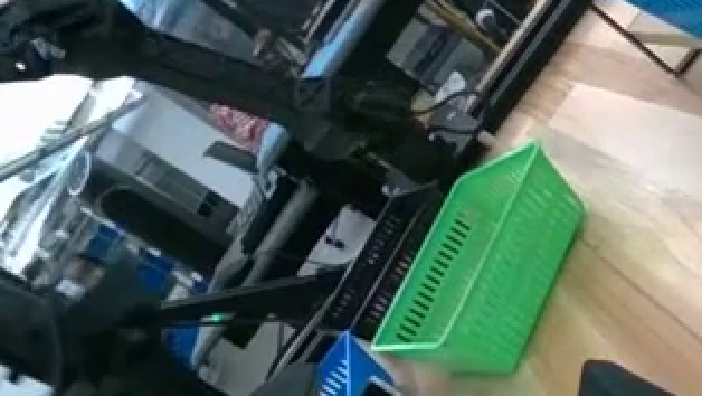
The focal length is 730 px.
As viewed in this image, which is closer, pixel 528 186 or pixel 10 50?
pixel 528 186

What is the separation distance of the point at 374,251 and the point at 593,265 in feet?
1.129

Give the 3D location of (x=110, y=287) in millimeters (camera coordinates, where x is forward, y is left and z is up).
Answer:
(592, 194, -74)

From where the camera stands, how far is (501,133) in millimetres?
753

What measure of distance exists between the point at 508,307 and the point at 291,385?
377mm

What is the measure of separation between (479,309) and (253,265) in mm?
879

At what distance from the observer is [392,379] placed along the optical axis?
58.9cm

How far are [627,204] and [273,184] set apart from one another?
0.999 metres

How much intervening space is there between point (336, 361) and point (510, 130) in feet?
0.972

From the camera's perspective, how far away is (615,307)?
1.290 ft

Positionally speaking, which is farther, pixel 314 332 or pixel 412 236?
pixel 314 332

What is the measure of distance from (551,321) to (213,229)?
1.805 meters

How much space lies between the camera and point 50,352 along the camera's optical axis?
21.01 inches

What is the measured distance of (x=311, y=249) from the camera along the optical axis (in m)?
1.287

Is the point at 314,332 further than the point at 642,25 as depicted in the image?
Yes

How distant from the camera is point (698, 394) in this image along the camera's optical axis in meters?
0.299

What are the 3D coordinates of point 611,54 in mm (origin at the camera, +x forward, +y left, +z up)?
(626, -223, 121)

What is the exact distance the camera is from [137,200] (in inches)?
82.77

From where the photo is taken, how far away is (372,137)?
747 millimetres

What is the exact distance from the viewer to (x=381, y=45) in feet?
4.114

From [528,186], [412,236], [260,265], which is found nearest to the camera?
[528,186]

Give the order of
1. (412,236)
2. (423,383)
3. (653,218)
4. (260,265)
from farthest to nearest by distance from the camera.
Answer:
(260,265), (412,236), (423,383), (653,218)

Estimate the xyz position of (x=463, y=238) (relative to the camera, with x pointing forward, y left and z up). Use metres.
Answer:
(0.572, -0.090, -0.033)
